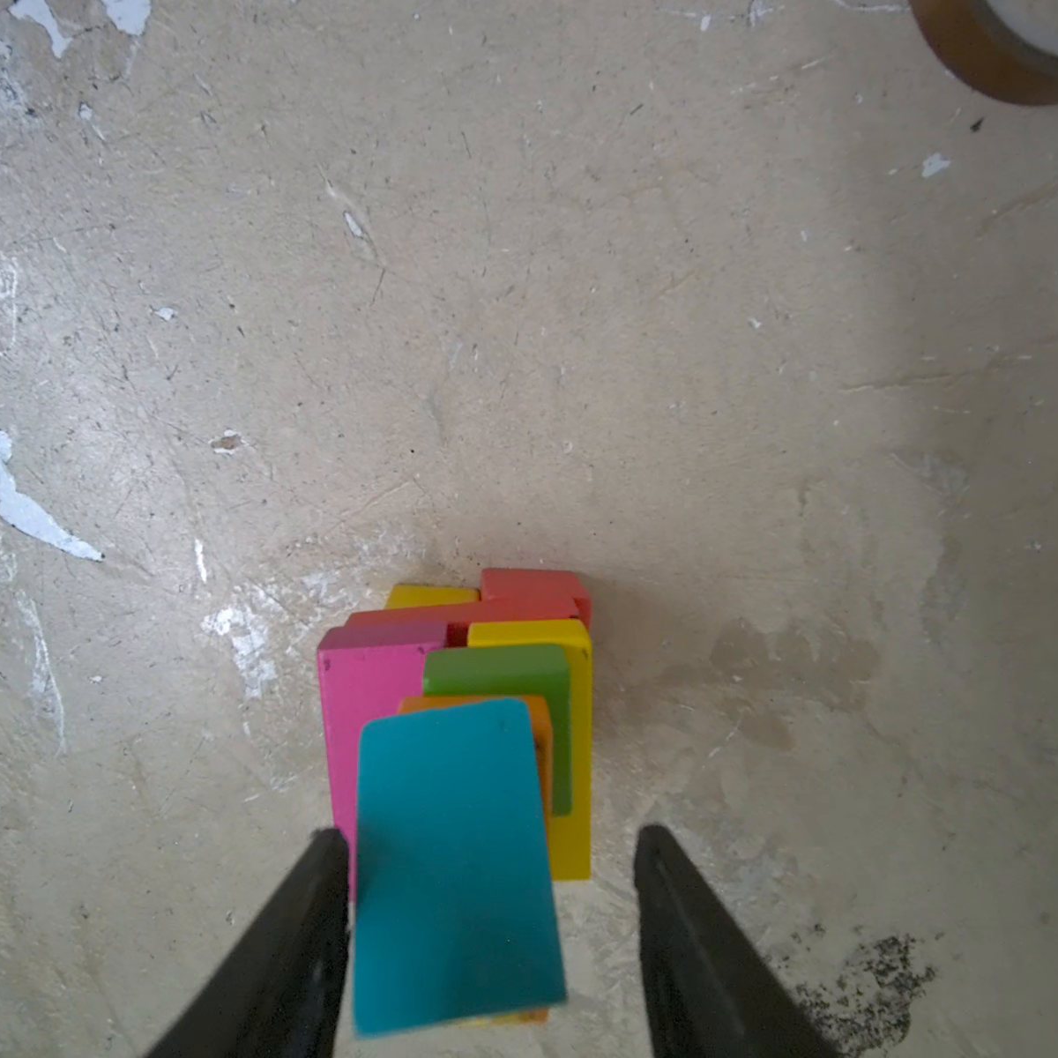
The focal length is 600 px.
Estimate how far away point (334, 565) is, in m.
0.189
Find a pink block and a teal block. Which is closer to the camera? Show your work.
Pink block: pixel (369, 659), depth ≈ 13.3 cm
Teal block: pixel (458, 935), depth ≈ 8.3 cm
Depths: 8.3 < 13.3
Answer: teal block
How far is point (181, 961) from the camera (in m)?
0.210
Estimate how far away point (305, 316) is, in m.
0.176
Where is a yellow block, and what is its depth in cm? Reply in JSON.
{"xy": [499, 633], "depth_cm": 13.9}
